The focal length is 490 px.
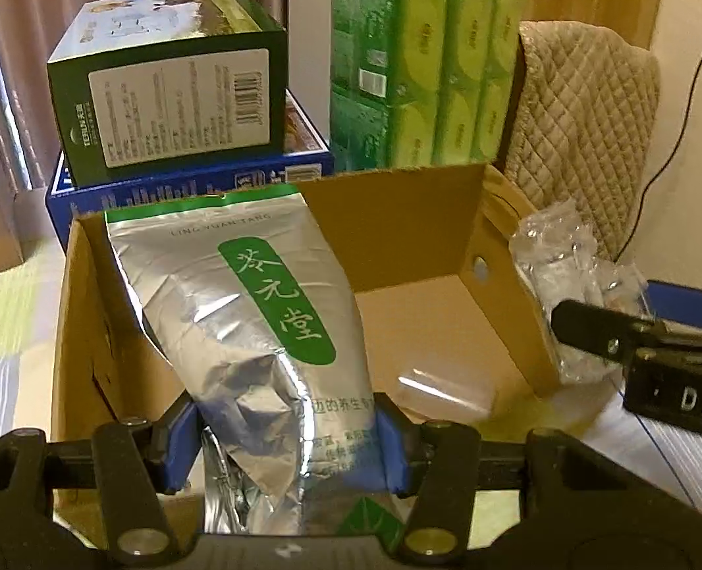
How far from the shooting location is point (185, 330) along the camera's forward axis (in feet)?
0.44

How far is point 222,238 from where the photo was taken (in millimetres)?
156

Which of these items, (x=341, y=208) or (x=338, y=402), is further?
(x=341, y=208)

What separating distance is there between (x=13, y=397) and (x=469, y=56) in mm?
557

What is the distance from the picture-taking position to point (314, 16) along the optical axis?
3.436 feet

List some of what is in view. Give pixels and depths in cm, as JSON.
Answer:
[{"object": "cardboard box", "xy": [433, 208], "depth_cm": 40.6}, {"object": "foil pouch", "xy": [249, 339], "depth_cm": 13.0}]

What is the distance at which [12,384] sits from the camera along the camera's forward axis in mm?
333

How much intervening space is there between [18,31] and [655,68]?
4.937ft

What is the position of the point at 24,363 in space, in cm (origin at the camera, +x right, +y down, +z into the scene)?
(-27.6, 6.9, 35.0)

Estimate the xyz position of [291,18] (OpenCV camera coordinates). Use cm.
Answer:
(-14.5, -72.8, 119.9)

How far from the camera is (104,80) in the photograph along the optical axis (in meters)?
0.33

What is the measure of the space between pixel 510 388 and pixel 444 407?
6.3cm

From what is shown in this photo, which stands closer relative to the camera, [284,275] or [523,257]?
[284,275]

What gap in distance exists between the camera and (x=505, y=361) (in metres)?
0.41

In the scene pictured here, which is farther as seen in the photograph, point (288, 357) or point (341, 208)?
point (341, 208)

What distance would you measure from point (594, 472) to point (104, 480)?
0.09 metres

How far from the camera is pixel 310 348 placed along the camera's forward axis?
132 mm

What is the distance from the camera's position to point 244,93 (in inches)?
15.27
